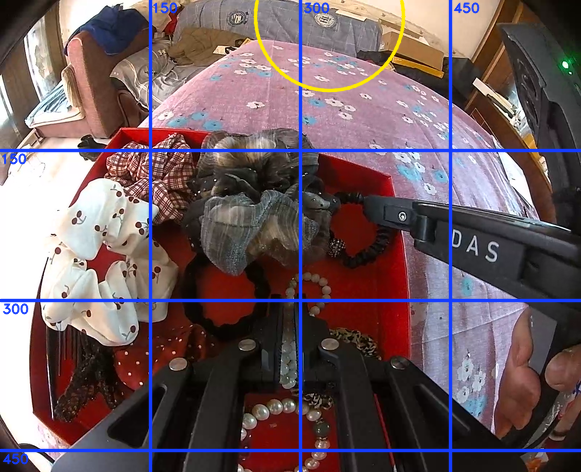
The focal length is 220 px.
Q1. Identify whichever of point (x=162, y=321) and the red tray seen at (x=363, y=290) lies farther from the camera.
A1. the red tray seen at (x=363, y=290)

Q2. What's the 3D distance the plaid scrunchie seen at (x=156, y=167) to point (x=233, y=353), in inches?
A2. 4.9 inches

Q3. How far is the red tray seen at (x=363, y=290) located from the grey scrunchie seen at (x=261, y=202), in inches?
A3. 3.7 inches

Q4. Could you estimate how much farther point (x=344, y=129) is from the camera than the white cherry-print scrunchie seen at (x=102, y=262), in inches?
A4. 4.9 inches

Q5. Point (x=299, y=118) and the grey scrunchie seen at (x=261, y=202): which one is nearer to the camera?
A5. the grey scrunchie seen at (x=261, y=202)

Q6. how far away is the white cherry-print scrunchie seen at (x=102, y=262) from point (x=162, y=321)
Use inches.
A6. 2.6 inches

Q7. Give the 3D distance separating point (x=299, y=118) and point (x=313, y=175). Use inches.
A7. 5.6 inches

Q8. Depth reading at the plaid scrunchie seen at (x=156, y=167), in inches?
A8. 4.9 inches

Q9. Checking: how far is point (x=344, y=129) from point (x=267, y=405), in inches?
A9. 10.9 inches

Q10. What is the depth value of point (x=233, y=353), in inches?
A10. 2.9 inches

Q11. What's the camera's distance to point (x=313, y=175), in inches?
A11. 5.3 inches

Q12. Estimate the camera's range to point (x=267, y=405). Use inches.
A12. 3.9 inches

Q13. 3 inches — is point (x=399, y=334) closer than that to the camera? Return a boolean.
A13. false

